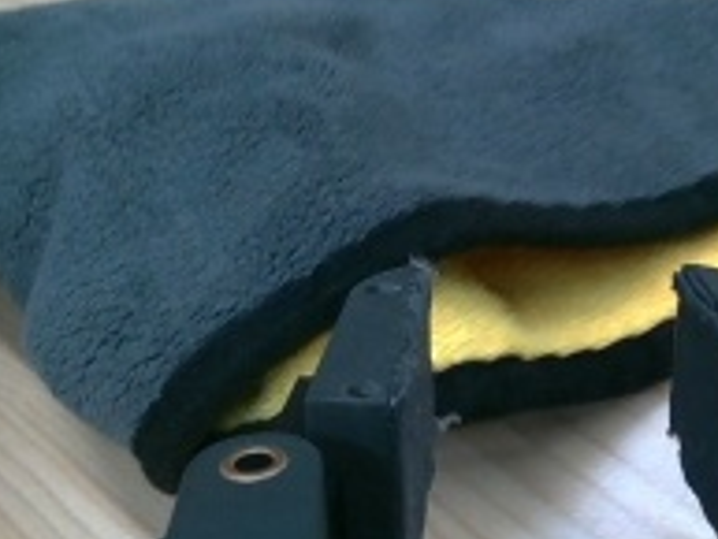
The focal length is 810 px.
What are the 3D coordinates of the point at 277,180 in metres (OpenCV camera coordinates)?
(-0.014, -0.017, 0.156)

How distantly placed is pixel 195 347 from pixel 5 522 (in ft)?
0.257

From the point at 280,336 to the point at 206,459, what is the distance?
0.057 m

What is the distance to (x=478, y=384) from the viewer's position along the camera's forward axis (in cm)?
13.7

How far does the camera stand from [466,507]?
0.477 feet

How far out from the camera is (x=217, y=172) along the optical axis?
0.540ft

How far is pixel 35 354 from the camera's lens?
0.526 feet

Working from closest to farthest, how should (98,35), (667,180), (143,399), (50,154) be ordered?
(143,399) < (667,180) < (50,154) < (98,35)

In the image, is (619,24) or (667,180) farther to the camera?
(619,24)

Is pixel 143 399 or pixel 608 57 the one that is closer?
pixel 143 399

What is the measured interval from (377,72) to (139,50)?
52mm

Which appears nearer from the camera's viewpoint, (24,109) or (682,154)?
(682,154)

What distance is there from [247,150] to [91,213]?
0.110ft

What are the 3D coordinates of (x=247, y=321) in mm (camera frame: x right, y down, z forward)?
(-16, 8, 128)

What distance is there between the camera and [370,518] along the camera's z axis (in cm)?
7.3

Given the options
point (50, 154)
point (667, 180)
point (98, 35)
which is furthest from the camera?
point (98, 35)

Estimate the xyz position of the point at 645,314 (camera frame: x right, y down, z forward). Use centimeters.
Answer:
(5.5, 0.9, 14.9)

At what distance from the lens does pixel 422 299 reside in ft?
0.300

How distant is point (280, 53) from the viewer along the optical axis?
183mm

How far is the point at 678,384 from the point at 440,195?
0.179 feet

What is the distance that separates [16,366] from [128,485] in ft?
0.161

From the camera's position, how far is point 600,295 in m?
0.154

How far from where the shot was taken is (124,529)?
0.546 feet
